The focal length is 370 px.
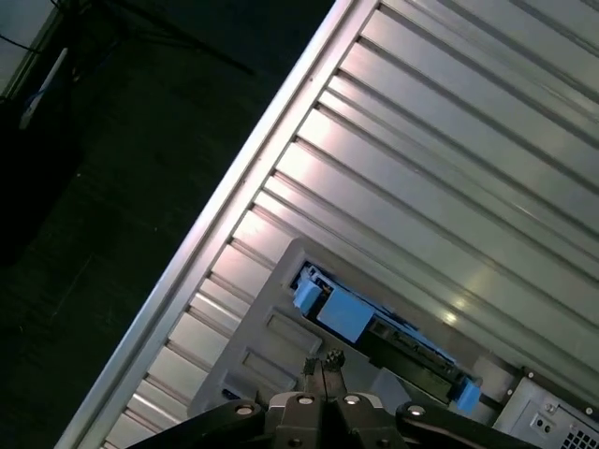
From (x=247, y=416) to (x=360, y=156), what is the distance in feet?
0.99

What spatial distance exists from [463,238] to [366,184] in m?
0.11

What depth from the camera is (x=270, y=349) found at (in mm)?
355

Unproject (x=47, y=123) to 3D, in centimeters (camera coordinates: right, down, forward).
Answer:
(-68.8, -29.3, 100.5)

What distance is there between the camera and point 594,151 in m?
0.37

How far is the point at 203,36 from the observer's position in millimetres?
1189

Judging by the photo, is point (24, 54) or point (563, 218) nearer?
point (563, 218)

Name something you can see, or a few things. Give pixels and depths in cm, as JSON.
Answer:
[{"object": "disk", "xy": [345, 317], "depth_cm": 20.9}]

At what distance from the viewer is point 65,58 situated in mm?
952

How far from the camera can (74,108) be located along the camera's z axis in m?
1.16

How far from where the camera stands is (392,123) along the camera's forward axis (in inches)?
14.51

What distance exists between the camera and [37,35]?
1034 mm

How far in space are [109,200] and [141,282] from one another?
0.28m

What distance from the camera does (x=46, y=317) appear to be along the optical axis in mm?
1161

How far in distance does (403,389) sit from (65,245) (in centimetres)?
118.4

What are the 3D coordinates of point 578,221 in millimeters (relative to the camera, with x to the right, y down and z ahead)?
(283, -9, 370)

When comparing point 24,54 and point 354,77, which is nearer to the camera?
point 354,77
